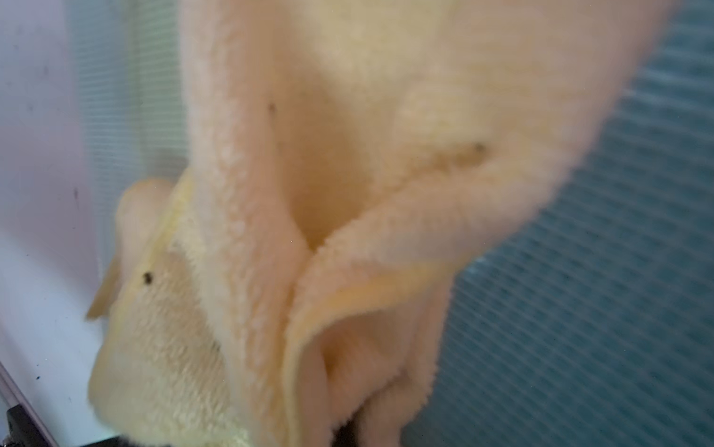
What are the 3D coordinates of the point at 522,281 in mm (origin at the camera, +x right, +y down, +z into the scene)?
(34, 11, 72)

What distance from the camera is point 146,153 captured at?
0.381 feet

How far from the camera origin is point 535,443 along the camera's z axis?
3.09 inches

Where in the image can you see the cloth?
[373, 125]

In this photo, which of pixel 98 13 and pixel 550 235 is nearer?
pixel 550 235

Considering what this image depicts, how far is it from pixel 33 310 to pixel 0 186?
0.095m

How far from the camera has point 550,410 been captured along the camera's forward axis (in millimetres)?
75

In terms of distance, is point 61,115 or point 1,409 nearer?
point 61,115

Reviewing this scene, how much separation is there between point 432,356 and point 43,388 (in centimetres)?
35.0

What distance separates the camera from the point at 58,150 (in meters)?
0.159

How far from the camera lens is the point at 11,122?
0.184m

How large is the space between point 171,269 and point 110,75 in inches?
3.50

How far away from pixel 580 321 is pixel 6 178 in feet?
1.112

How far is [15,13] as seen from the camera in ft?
0.509

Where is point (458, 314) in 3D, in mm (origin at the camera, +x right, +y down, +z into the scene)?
(24, 20, 81)

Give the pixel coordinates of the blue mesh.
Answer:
(666, 272)

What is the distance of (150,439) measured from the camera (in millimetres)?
97

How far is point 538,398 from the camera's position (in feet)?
0.249

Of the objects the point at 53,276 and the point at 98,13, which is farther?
the point at 53,276
